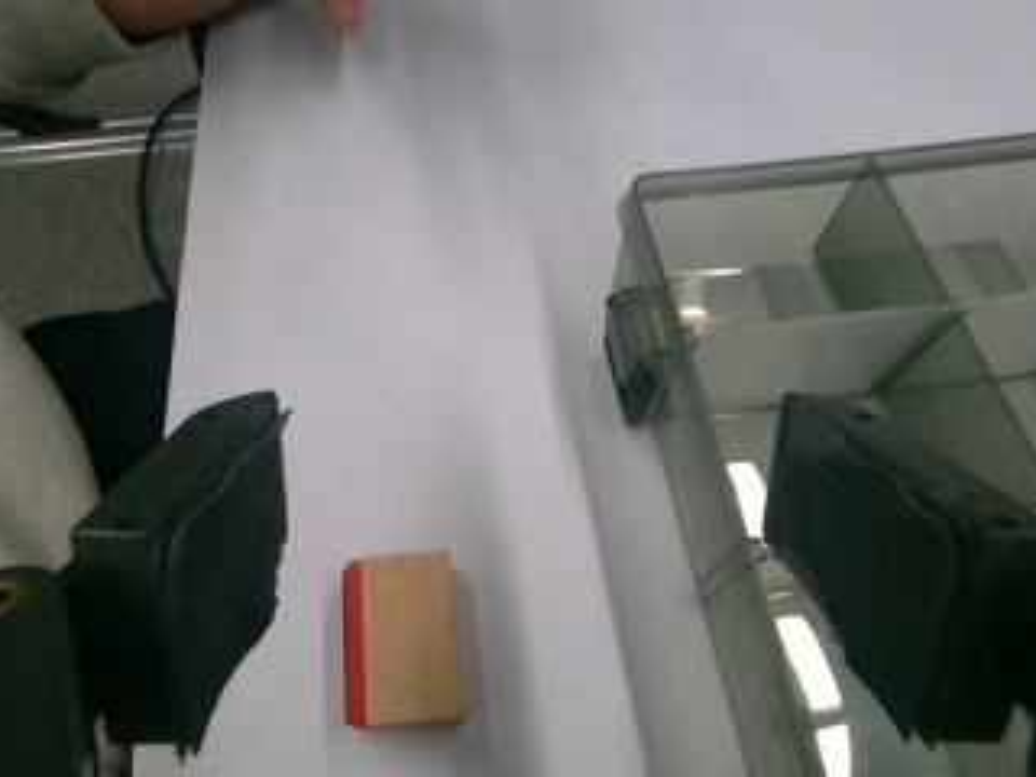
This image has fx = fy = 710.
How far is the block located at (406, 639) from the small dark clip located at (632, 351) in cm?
Between the block located at (406, 639) and the small dark clip located at (632, 351), the distance is 8.4 centimeters.

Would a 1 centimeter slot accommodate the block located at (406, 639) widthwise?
No

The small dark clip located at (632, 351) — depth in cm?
The estimated depth of the small dark clip located at (632, 351) from the camera is 16.8 centimeters.

